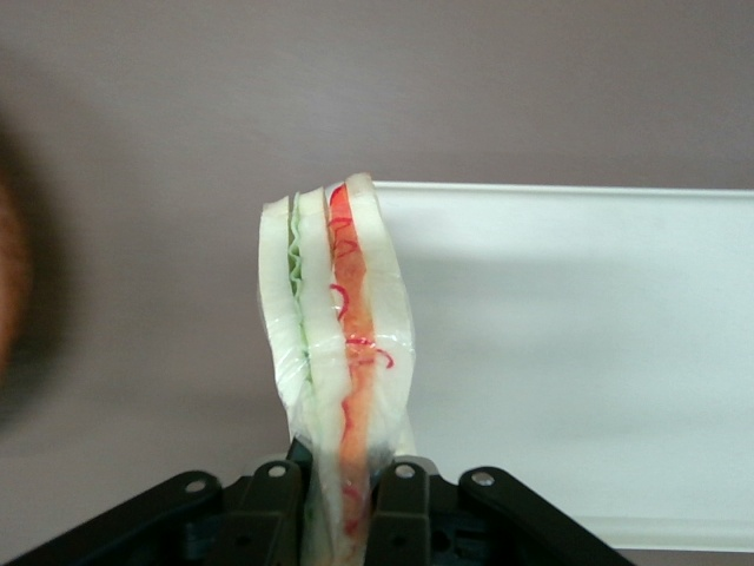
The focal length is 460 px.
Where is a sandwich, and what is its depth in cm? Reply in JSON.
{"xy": [336, 354], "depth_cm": 14.6}
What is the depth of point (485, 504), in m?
0.102
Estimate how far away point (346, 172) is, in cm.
29.6
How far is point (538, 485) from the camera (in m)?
0.344
